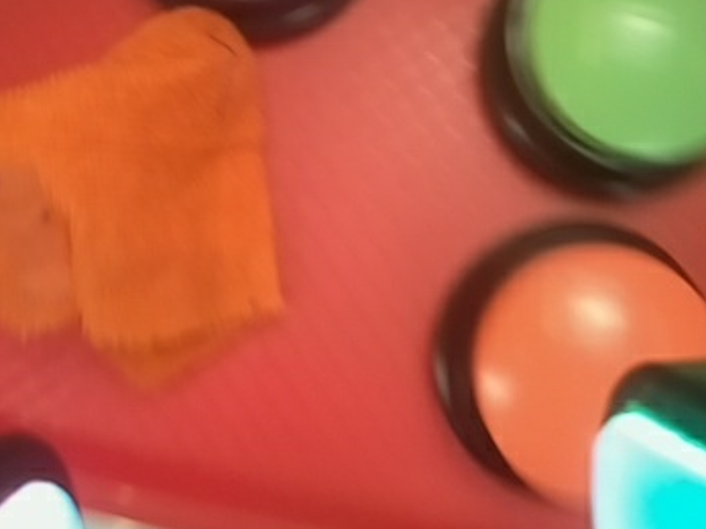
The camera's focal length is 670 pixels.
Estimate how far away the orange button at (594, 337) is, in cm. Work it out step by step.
True span ≈ 7.0 cm
Edge pixels: (498, 447), (662, 261)
Span in the image = √((662 − 498)² + (447 − 261)²) = 248 px
Depth = focal length × true span ÷ span in the image = 670 × 7.0 ÷ 248 = 18.9 cm
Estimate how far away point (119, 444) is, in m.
0.218
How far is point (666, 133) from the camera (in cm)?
18.4
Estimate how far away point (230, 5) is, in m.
0.206
